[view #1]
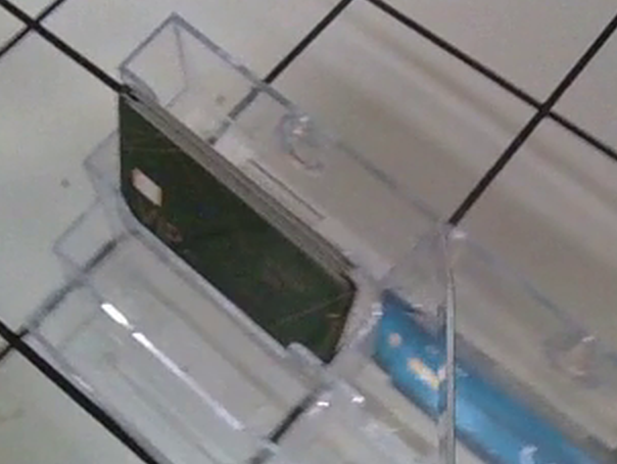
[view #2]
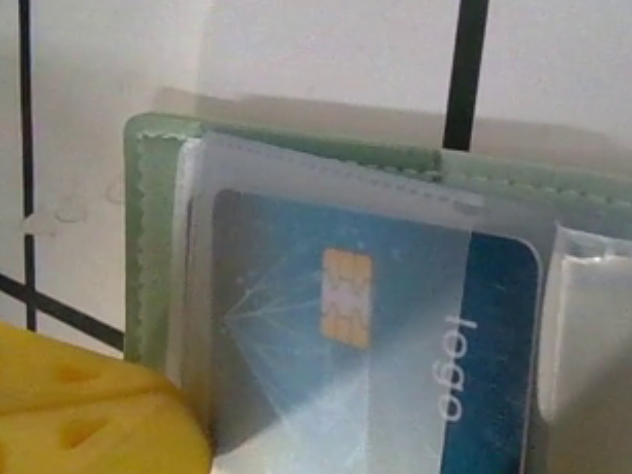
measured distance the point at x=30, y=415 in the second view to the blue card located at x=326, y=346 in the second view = 0.040 m.
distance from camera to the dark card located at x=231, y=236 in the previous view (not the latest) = 0.230 m.
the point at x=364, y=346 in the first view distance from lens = 0.227 m.
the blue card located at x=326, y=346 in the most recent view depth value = 0.103 m.
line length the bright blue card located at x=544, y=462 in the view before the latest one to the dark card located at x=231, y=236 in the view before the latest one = 0.104 m.
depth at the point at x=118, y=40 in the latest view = 0.142 m.
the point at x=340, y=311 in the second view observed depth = 0.101 m.
